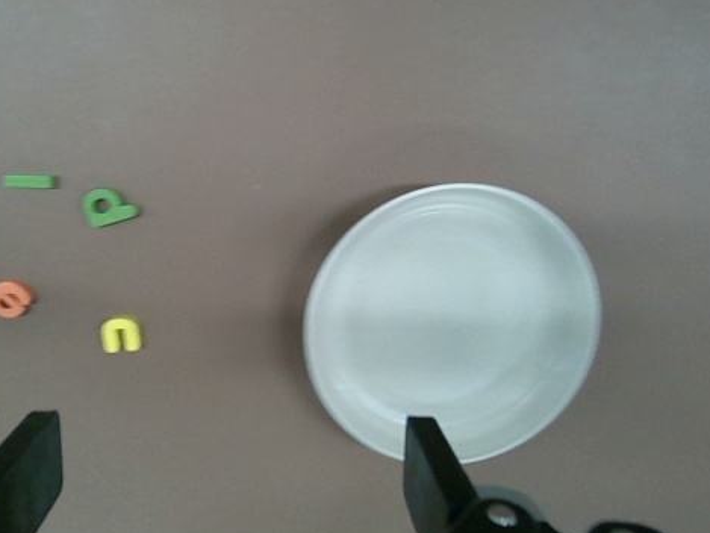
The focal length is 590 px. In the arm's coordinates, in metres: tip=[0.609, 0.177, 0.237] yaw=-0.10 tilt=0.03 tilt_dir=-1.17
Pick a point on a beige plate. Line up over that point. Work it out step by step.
Beige plate: pixel (453, 321)
Spot straight below the gripper: (251, 252)
Gap right in the image ≈ 0.141 m
Gap up in the image ≈ -0.050 m
Image right, in the arm's axes = (cos(yaw), sin(yaw)) = (cos(-0.10), sin(-0.10)) = (0.995, -0.100)
Image up, in the arm's axes = (-sin(yaw), cos(yaw)) = (0.100, 0.995)
Move = gap right × image right + gap up × image up = 0.141 × (0.995, -0.100) + (-0.050) × (0.100, 0.995) = (0.135, -0.064) m
Goal = tip + move = (0.609, 0.177) + (0.135, -0.064) = (0.744, 0.113) m
Length of the move = √(0.135² + (-0.064)²) = 0.149 m
Lined up already (within 0.02 m)? 0.149 ≥ 0.02, so no
